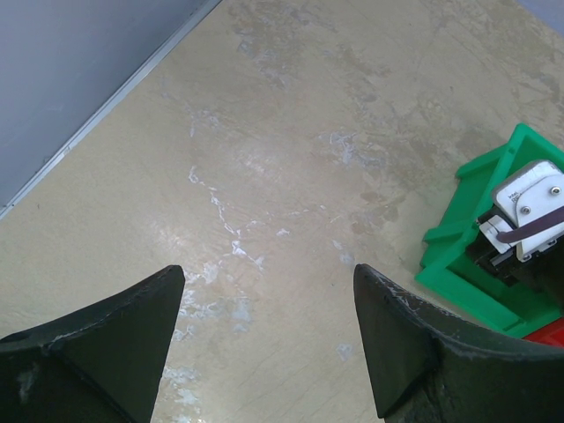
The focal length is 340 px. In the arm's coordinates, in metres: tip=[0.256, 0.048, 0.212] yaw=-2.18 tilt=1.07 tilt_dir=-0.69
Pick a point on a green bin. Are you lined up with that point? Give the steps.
Green bin: pixel (476, 289)
Going straight down, the gripper lands at: (244, 284)
Offset right in the picture ≈ 0.226 m
Offset up in the picture ≈ -0.006 m
Picture right, in the arm's axes = (cos(yaw), sin(yaw)) = (cos(-2.18), sin(-2.18)) = (-0.572, -0.820)
Picture up, in the arm's axes = (-sin(yaw), cos(yaw)) = (0.820, -0.572)
Move = offset right · picture right + offset up · picture up = 0.226 · (-0.572, -0.820) + (-0.006) · (0.820, -0.572) = (-0.134, -0.182) m
Target = tip + move = (0.256, 0.048) + (-0.134, -0.182) = (0.122, -0.134) m
Length of the move = √((-0.134)² + (-0.182)²) = 0.226 m
Lined up (within 0.02 m)? 0.226 ≥ 0.02, so no
